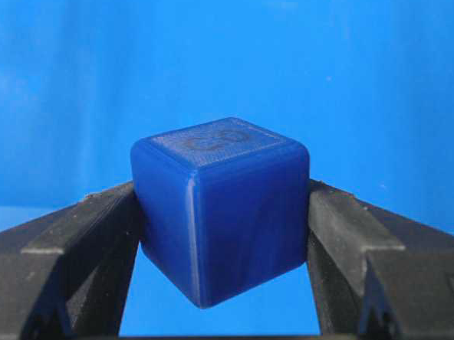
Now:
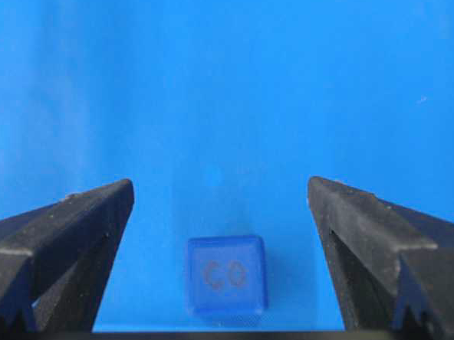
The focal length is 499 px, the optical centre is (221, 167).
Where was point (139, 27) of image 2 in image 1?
[136, 13]
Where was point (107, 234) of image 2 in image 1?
on the gripper
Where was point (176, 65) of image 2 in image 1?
[161, 41]
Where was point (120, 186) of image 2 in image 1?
on the gripper
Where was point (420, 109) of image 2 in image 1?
[327, 83]
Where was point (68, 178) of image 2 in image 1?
[81, 111]
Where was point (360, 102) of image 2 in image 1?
[287, 76]
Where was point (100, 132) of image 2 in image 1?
[105, 82]
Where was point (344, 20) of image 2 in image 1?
[280, 20]
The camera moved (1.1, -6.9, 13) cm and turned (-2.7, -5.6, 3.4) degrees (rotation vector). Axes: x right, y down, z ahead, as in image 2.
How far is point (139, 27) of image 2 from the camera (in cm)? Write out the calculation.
In image 1: (136, 13)
Lens distortion: small
With the camera's turn undone = (136, 13) rotated by (2.7, 5.6, -3.4) degrees = (175, -7)
Parallax in x = 175 − 139 = 36 px
Pixels from centre = 175 − 221 = -46 px
Depth = (focal length × move right − pixels from centre × move ahead) ÷ parallax = (499 × 1.1 − (-46) × 13) ÷ 36 = (548.9 − (-598)) ÷ 36 = 1146.9 ÷ 36 = 31.9 cm
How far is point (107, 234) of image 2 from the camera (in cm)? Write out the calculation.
In image 1: it moves with the camera, so can't triangulate
Depth by eye ≈ 13.8 cm
